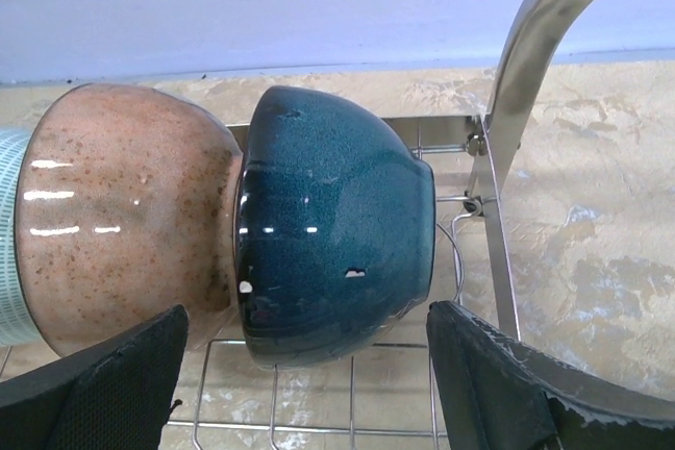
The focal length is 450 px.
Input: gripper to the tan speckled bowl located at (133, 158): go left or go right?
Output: left
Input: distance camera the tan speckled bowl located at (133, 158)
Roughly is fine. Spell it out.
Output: one hundred fifty-eight millimetres
